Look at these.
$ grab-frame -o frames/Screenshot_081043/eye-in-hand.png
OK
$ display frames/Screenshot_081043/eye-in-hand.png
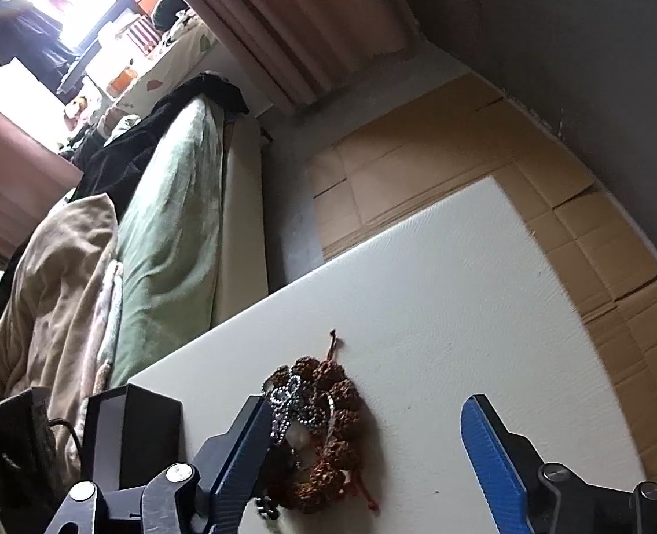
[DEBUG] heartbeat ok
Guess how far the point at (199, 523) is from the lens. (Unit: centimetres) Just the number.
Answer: 5.7
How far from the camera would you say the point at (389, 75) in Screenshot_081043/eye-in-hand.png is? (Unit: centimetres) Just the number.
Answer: 130.6
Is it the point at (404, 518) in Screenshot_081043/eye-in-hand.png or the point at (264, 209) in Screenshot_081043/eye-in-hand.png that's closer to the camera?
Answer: point at (404, 518) in Screenshot_081043/eye-in-hand.png
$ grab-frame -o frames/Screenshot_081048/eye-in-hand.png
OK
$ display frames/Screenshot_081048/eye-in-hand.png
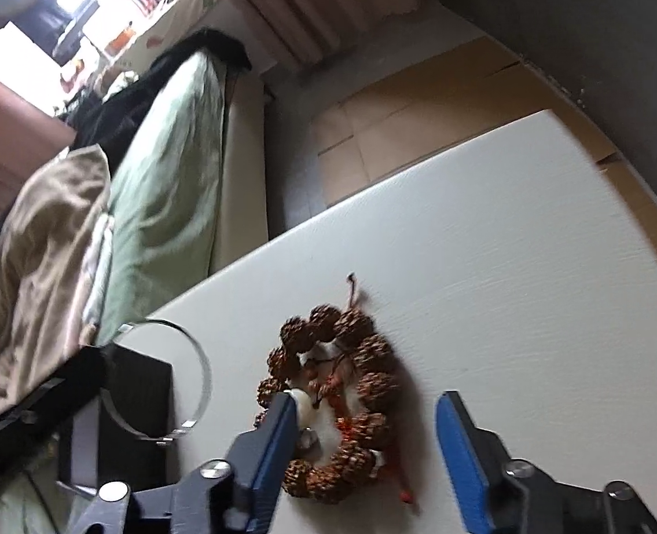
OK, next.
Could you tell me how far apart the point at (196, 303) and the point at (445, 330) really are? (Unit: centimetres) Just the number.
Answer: 19.8
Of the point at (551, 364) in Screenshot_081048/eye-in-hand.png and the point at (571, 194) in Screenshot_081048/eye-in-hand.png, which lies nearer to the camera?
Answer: point at (551, 364) in Screenshot_081048/eye-in-hand.png
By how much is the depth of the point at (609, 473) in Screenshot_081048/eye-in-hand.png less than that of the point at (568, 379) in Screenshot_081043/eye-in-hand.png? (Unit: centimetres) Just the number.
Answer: 5.1
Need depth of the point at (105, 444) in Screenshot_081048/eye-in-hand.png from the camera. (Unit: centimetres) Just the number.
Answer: 18.1
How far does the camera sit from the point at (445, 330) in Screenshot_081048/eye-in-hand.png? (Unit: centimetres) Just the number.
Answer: 15.4
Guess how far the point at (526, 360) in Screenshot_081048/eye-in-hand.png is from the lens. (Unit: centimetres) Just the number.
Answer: 12.6
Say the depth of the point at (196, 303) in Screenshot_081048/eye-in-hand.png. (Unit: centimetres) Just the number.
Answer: 27.1
